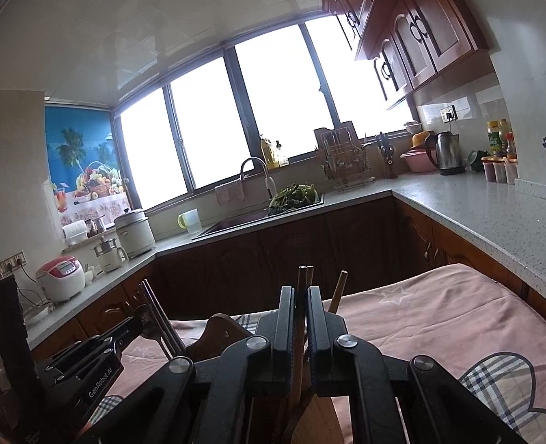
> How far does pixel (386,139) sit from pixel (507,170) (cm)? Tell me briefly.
A straight line from pixel (507,170) to pixel (386,139) would be 88.0 cm long.
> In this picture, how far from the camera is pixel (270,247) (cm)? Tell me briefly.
Pixel (270,247) sits 130.2 cm from the camera.
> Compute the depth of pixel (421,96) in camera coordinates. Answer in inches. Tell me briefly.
The estimated depth of pixel (421,96) from the camera is 46.9 in.
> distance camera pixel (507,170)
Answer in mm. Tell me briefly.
The distance from the camera to pixel (507,170) is 561 mm.
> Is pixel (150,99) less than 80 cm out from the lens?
no
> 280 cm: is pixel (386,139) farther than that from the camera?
no
